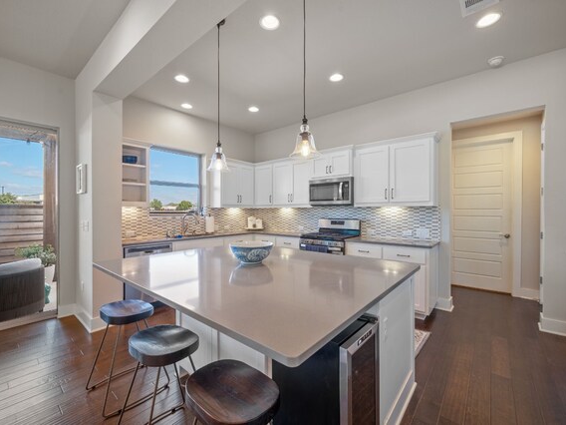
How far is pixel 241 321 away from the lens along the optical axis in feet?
3.04

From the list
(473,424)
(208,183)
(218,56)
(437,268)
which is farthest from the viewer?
(208,183)

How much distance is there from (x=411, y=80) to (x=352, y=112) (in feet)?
3.57

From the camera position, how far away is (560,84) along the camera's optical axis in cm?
282

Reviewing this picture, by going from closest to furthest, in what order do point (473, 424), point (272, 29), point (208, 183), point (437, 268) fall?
point (473, 424) < point (272, 29) < point (437, 268) < point (208, 183)

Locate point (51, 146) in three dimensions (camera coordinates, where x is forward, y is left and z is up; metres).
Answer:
(3.38, 2.93, 0.84)

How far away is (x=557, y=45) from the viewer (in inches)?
108

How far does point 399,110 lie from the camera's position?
3.89 meters

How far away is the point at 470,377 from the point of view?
2.10 metres

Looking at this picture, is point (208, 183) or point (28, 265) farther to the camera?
point (208, 183)

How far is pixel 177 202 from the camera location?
15.1 ft

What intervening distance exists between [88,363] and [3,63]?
3.33 m

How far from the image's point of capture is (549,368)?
86.7 inches

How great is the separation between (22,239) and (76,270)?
67cm

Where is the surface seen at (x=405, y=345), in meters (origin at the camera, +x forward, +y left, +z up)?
(1.78, -0.82, -0.89)

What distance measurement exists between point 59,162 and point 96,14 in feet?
6.23

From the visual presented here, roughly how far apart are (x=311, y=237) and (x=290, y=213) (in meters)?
1.23

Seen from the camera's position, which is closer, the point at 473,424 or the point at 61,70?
the point at 473,424

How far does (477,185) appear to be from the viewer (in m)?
4.43

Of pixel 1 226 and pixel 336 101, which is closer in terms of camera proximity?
pixel 1 226

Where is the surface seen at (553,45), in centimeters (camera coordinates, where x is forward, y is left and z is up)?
(274, -279, 172)

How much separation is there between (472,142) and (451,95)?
1.38m

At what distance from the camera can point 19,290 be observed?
246cm
